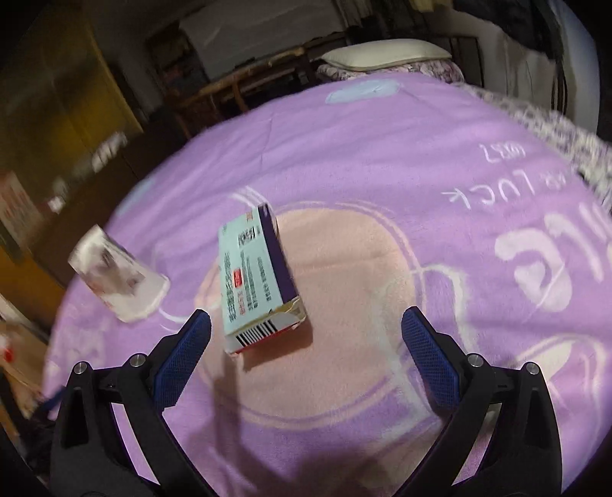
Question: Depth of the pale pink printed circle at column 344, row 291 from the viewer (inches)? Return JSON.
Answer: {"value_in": 5.0}

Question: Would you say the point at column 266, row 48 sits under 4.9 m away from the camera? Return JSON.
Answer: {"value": true}

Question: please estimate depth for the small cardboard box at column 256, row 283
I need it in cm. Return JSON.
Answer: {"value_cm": 12.3}

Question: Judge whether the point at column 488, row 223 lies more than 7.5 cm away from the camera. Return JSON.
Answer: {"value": true}

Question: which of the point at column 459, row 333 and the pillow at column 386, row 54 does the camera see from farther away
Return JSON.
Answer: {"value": "pillow at column 386, row 54"}

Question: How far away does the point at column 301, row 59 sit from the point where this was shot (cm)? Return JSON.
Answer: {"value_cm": 134.5}

